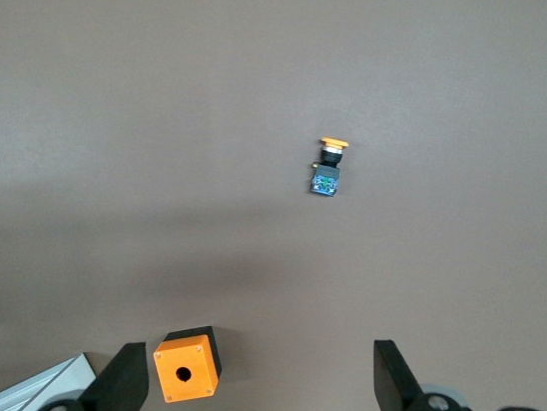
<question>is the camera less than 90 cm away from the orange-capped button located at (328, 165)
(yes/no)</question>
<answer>yes</answer>
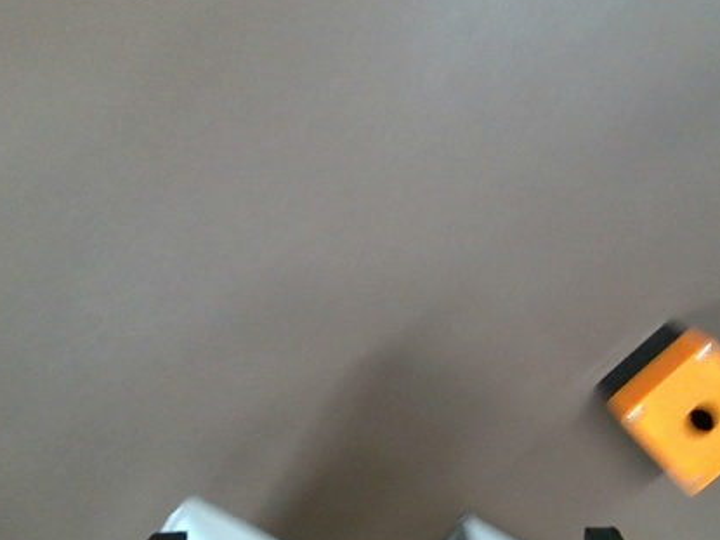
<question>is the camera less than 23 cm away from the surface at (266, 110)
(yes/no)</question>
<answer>no</answer>
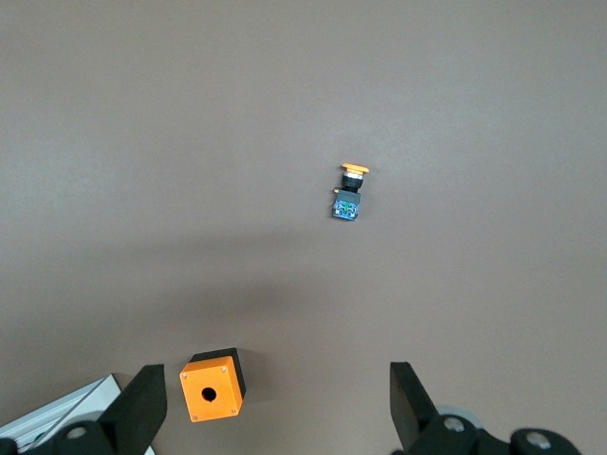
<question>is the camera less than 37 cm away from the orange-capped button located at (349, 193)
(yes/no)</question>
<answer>no</answer>
